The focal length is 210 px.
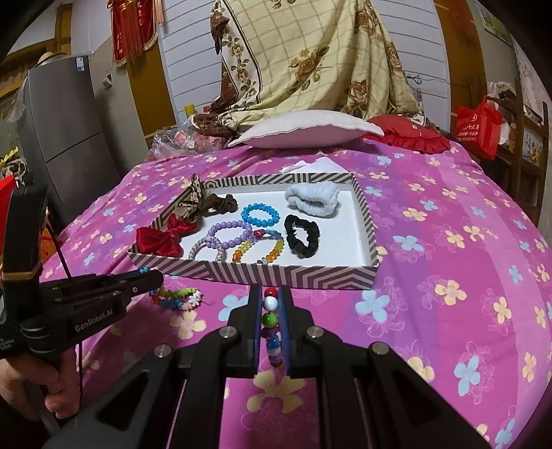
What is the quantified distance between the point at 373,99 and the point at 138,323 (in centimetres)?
115.2

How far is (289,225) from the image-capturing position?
292mm

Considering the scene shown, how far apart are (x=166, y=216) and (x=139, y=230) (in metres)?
0.072

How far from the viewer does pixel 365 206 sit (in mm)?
266

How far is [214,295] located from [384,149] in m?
0.608

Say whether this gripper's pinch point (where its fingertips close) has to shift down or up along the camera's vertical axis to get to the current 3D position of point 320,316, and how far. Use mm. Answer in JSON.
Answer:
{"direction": "down", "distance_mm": 42}

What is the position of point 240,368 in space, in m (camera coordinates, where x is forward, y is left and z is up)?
(0.061, 0.009, -0.045)

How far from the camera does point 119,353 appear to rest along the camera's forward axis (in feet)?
0.566

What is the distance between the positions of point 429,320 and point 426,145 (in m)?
0.623

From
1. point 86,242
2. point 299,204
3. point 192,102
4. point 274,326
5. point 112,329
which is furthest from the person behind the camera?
point 192,102

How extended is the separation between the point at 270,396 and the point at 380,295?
14.6cm

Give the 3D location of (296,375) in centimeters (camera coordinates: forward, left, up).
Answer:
(6.1, -1.1, -4.8)

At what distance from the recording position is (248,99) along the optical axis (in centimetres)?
93.1

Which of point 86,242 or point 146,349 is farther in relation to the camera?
point 86,242

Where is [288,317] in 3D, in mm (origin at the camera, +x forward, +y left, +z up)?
(85, -9, -34)

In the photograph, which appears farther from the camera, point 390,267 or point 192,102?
point 192,102

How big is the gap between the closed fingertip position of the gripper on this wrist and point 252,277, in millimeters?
97

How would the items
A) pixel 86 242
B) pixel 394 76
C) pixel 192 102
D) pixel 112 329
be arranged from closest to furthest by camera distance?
pixel 112 329
pixel 86 242
pixel 394 76
pixel 192 102

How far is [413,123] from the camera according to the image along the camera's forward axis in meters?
0.532

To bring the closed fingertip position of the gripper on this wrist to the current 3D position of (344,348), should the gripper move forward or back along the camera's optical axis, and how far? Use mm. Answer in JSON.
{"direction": "back", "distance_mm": 68}

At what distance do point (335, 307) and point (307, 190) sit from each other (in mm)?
184

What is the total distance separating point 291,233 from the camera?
0.926 feet

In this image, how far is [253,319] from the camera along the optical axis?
0.083 m

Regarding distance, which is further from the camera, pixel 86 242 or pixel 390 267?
pixel 86 242

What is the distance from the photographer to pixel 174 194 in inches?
19.87

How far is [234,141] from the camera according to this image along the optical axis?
55.2 cm

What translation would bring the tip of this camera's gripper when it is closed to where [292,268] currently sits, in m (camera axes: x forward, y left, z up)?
(0.071, -0.024, 0.005)
